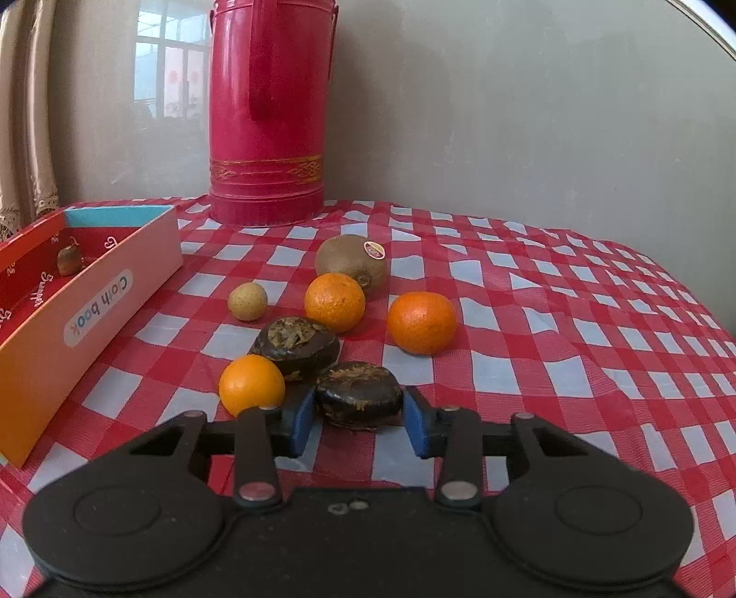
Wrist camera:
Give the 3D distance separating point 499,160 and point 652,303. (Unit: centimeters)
around 29.1 cm
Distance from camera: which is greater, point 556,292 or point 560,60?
point 560,60
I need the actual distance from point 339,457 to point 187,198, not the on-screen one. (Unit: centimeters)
around 46.7 cm
